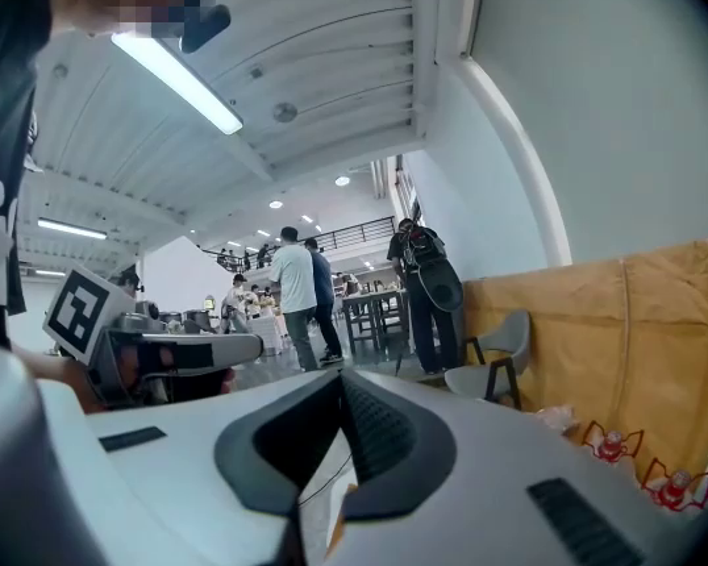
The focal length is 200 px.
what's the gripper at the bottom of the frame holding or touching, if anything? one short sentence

The gripper doesn't appear to be holding anything.

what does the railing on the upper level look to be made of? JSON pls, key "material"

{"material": "metal"}

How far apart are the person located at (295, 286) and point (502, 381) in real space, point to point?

1.73 meters.

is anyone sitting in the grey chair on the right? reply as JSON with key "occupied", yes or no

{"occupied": "no"}

